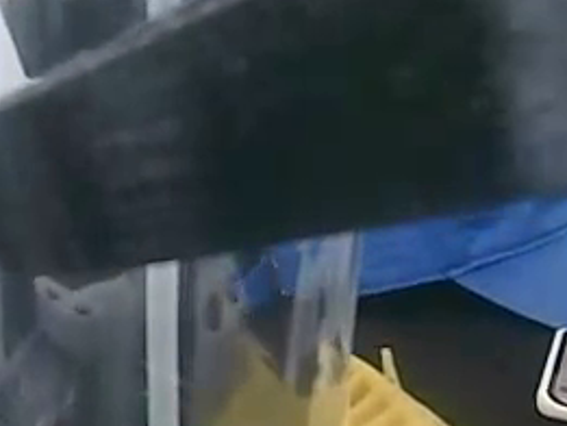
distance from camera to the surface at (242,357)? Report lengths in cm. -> 9.8
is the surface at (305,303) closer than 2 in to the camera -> nope
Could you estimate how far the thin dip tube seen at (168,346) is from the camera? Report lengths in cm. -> 9.5
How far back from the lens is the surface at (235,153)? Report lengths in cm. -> 8.2
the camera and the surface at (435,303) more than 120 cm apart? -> nope
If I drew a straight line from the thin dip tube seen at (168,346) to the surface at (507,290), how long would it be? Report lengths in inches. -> 17.4
